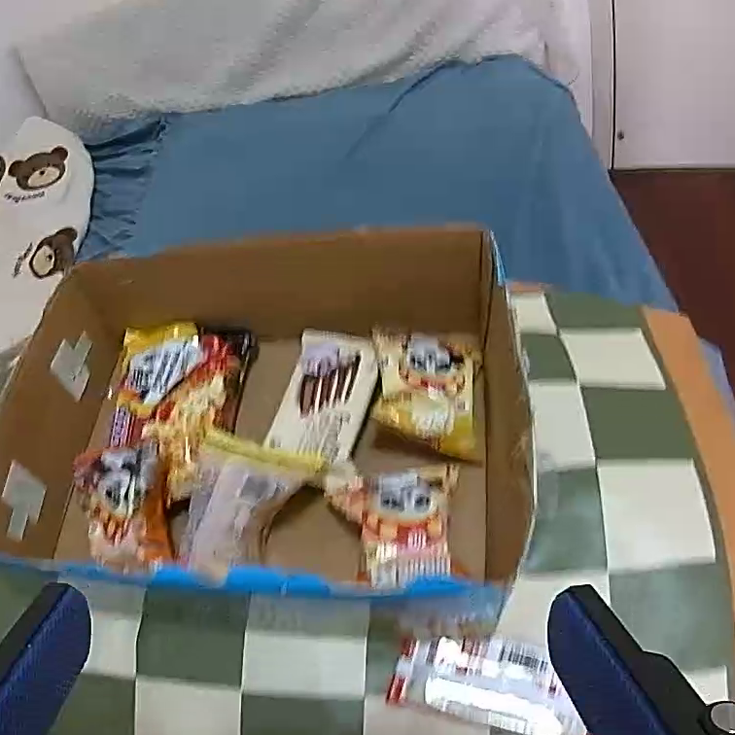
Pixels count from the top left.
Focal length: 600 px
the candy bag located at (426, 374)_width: 2.6 inches
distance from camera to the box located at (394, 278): 17.8 inches
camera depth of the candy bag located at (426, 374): 17.2 inches
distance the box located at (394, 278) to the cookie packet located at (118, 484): 10.1 inches
